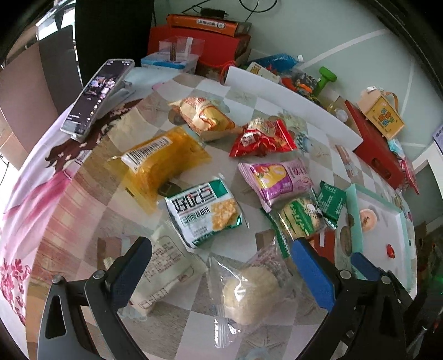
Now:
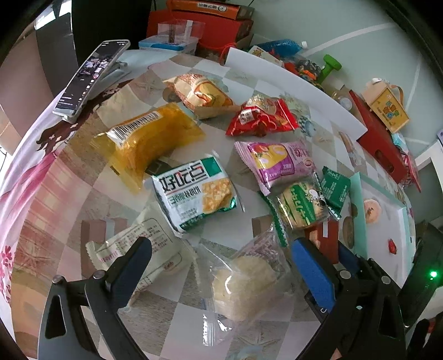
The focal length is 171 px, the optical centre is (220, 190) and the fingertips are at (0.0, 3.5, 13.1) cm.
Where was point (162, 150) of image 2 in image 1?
[172, 172]
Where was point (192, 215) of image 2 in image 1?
[203, 232]
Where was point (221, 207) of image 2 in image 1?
[228, 224]
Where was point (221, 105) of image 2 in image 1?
[225, 128]
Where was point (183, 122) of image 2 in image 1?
[191, 146]
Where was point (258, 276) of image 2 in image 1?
[263, 284]
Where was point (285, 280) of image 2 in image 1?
[287, 287]
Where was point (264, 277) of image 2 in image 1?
[268, 285]
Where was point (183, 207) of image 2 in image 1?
[195, 226]
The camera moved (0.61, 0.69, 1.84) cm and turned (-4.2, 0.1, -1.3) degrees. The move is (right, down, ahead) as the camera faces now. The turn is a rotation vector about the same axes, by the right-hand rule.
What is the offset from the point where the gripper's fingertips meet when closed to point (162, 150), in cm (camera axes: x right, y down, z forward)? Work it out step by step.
Match in image 1: (172, 172)
Lens distortion: too large to triangulate
Depth: about 15.9 cm
Right of the camera: about -5.7 cm
Down from the camera: about -4.0 cm
From the fingertips = (right, down, depth) - fingertips = (-5.7, -4.0, 15.9) - (0.0, 3.5, 13.1) = (-5.7, -7.5, 2.8) cm
Between the fingers? no
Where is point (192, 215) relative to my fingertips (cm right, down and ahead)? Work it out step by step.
Match in image 1: (203, 232)
Lens distortion: small
Without the rotation = (203, 232) rotated by (4.2, -0.1, 1.3) degrees = (202, 219)
Shift in x = 202 - 192 = 10 px
Pixels from centre = 202 - 220 = -18 px
Depth = (focal length * move right - pixels from centre * move ahead) / shift = (171 * 0.61 - (-18) * 1.84) / 10 = (104.31 - (-33.12)) / 10 = 137.43 / 10 = 13.7 cm
Right of the camera = (x - centre x) * depth / focal length = (192 - 220) * 13.7 / 171 = -2.2 cm
Down from the camera = (y - centre y) * depth / focal length = (215 - 190) * 13.7 / 171 = 2.0 cm
From the fingertips = (right, down, depth) - fingertips = (-2.2, 2.0, 13.7) - (0.0, 3.5, 13.1) = (-2.2, -1.5, 0.6) cm
Between the fingers? maybe
